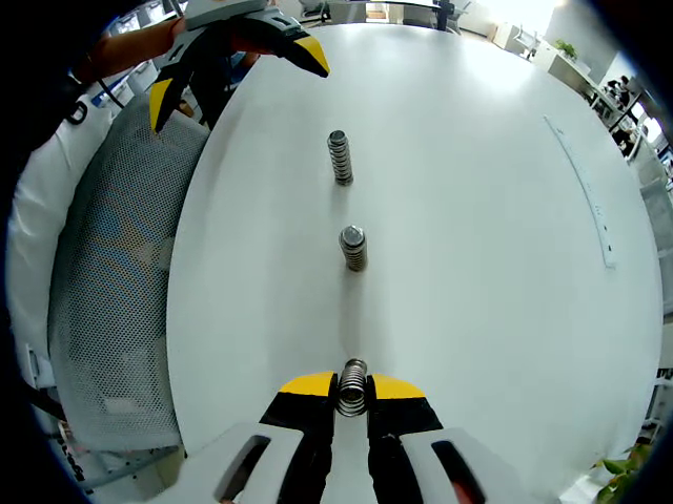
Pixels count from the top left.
A string stretched from the spot at pixel <303, 308> to the spot at pixel <271, 195> would measure 4.4 inches.
A string stretched from the spot at pixel <518, 198> to the spot at pixel <393, 190> would measure 5.7 inches.
A string stretched from the spot at pixel <406, 247> to the spot at pixel <303, 373> would measure 5.2 inches.
